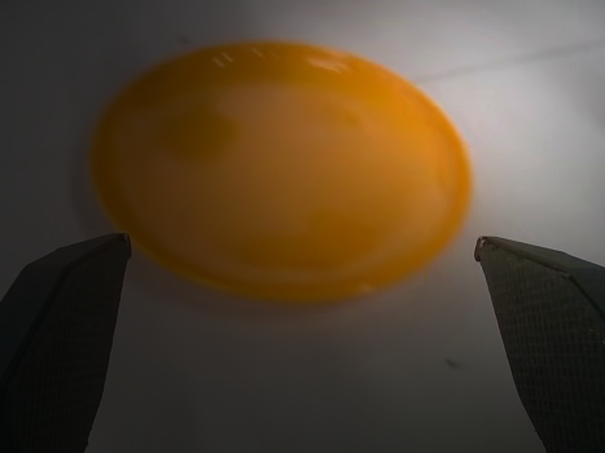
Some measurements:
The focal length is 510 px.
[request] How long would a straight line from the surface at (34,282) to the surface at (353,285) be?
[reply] 16.2 cm
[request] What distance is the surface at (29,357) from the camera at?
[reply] 5.9 cm
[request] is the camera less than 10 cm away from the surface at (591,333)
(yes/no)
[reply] yes
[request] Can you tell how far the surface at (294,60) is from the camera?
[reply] 33.7 cm
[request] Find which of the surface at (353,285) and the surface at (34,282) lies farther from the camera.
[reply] the surface at (353,285)
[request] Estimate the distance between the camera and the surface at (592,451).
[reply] 7.3 cm
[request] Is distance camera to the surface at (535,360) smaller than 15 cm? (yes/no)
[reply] yes
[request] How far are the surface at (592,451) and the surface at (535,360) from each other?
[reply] 1.6 cm
